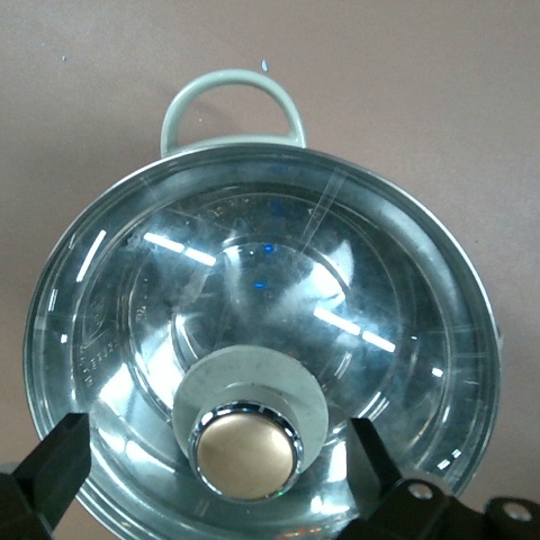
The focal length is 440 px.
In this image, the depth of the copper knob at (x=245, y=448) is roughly 16 centimetres.
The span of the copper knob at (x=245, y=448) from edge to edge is 4 centimetres.
